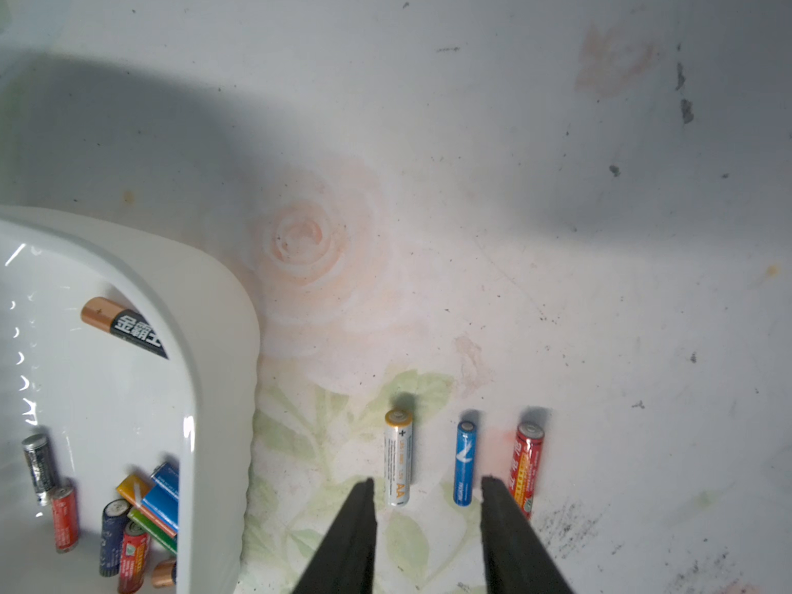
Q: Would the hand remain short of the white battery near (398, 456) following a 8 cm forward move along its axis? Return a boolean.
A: False
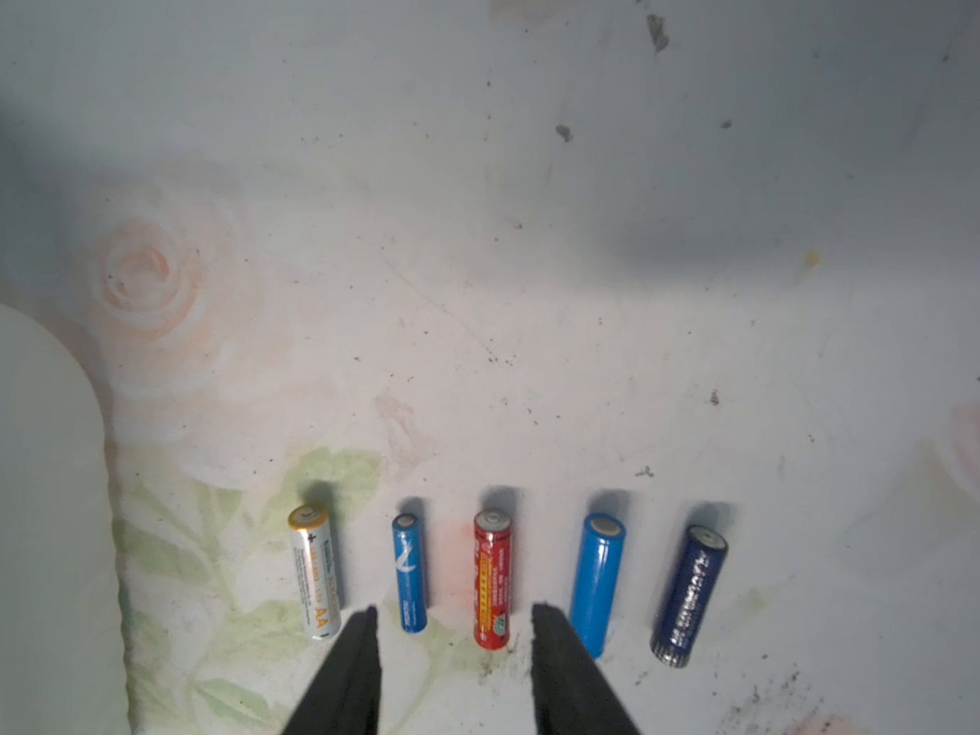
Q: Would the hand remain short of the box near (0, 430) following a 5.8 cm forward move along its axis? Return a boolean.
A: False
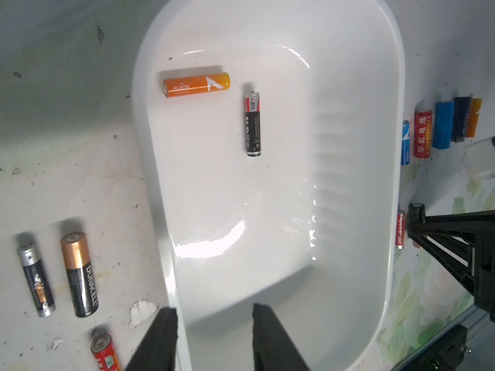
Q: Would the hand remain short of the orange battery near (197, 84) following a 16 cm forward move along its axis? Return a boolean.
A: False
